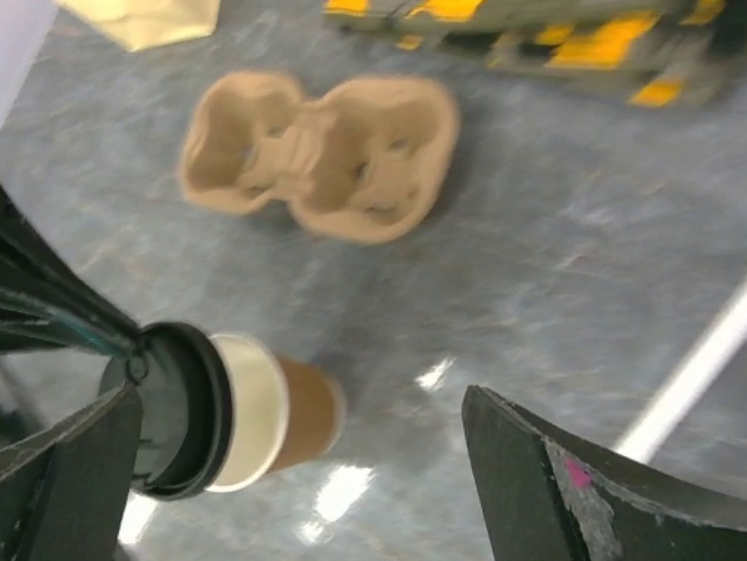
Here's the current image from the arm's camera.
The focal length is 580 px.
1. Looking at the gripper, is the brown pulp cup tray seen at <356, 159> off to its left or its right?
Right.
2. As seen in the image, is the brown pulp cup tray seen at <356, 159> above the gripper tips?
Yes.
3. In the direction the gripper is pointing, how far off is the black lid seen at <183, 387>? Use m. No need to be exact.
0.06 m.
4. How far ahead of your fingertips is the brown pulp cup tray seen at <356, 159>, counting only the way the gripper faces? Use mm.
265 mm.
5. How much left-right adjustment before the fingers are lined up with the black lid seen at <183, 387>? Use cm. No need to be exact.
Left: 5 cm.
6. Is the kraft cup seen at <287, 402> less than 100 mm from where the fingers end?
No.
